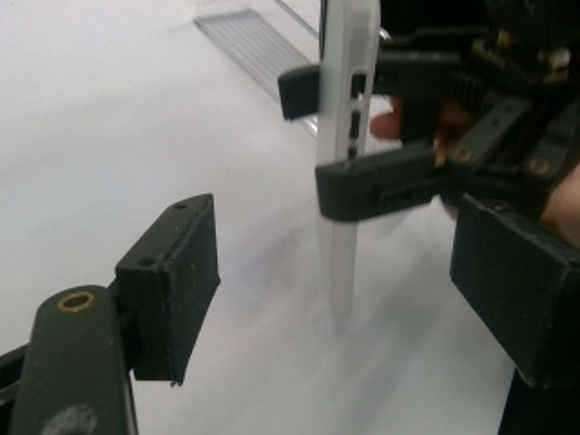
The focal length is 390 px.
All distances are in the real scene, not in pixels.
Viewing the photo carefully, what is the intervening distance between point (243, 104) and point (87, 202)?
0.160 m

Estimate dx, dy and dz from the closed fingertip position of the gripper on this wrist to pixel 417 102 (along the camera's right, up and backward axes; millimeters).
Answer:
(51, 59, -81)

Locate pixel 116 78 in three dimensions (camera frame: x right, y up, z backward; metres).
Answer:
(-0.127, 0.102, -0.289)

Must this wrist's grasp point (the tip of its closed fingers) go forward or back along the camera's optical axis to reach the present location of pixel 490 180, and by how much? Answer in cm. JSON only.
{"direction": "forward", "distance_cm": 3.8}

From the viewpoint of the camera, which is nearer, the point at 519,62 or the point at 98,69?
the point at 519,62

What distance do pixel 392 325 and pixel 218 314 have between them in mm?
121

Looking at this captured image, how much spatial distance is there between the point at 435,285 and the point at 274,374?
15.9 centimetres

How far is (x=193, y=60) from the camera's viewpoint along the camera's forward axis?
0.339 meters

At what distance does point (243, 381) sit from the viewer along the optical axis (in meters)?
0.204

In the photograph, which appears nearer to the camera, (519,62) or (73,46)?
(519,62)

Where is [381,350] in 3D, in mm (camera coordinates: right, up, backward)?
(59, -86, -252)

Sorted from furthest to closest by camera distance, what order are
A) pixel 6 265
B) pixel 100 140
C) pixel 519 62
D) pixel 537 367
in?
pixel 100 140
pixel 6 265
pixel 519 62
pixel 537 367

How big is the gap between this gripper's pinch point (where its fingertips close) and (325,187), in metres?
0.027

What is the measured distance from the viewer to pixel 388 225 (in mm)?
325

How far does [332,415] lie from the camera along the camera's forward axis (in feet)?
0.702

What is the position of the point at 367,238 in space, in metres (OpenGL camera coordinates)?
(0.060, -0.016, -0.306)

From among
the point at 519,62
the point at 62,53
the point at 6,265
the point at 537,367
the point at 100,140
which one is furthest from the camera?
the point at 62,53

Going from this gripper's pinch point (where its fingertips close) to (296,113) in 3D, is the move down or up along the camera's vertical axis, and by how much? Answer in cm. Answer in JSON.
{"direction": "up", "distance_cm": 5.7}

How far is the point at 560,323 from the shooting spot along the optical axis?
7.4 centimetres

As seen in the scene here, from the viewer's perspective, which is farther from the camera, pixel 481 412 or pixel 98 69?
pixel 98 69

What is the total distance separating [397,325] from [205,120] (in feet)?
0.677

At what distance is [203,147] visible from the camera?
0.940 ft

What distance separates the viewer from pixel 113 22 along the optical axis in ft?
1.058

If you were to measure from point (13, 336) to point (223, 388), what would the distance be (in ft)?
0.321

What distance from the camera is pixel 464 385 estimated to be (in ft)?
0.869

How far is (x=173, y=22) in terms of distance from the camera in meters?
0.357

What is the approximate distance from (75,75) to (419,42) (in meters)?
0.229
